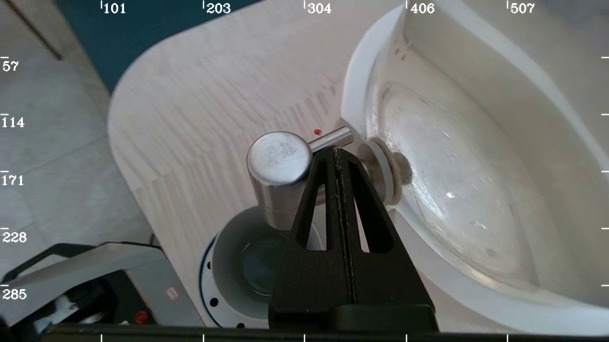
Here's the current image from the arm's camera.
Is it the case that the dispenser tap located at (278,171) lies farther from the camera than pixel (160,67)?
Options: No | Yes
No
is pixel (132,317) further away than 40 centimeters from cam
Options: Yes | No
Yes
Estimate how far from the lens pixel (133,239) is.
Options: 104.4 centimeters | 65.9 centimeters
104.4 centimeters
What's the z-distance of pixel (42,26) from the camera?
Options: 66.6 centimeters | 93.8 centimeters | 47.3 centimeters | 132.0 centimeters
132.0 centimeters
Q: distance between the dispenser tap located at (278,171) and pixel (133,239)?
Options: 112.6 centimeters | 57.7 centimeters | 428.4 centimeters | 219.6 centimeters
112.6 centimeters
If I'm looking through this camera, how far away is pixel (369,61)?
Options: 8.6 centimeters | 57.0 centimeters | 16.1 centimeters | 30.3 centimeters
16.1 centimeters
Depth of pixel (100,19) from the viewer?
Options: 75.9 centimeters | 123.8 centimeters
75.9 centimeters
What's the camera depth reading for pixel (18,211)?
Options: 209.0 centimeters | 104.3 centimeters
104.3 centimeters
